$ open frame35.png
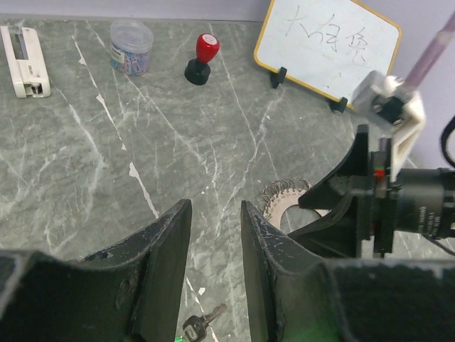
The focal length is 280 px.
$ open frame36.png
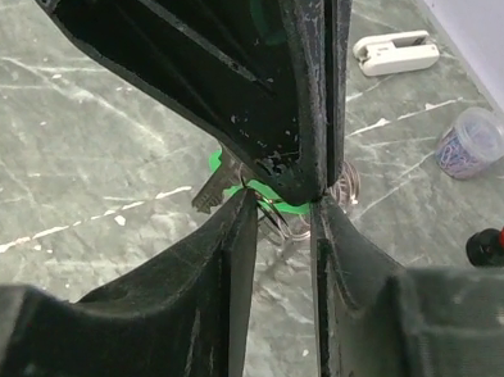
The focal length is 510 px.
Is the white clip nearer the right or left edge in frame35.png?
Left
